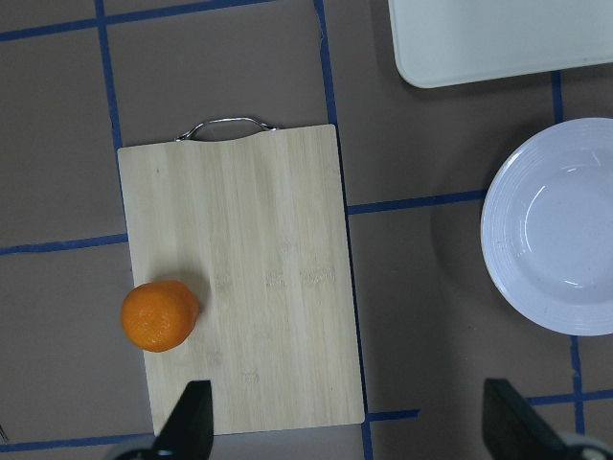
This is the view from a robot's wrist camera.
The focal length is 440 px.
Where along the depth axis is the spot at pixel (38, 307), counting from the camera? Report lengths in millimetres. 524 millimetres
Depth reading at the spot at pixel (419, 226)? Report lengths in millimetres. 494 millimetres
Say the depth of the spot at pixel (432, 200). Report lengths in millimetres. 491 millimetres
How far is the spot at pixel (128, 240) from me, looking through this camera? Report lengths in millimetres. 505 millimetres
What depth would a depth sensor at the camera report for the spot at pixel (52, 140)? Report lengths in millimetres. 507 millimetres
How far away from the viewer does the spot at pixel (333, 335) sit? Report lengths in millimetres. 501 millimetres
Compute the norm of the vector from the spot at pixel (432, 200) to the spot at pixel (333, 335). Report lengths in millimetres. 187 millimetres
Tell me if the spot at pixel (578, 408) is nearer to the camera than 220 millimetres. No
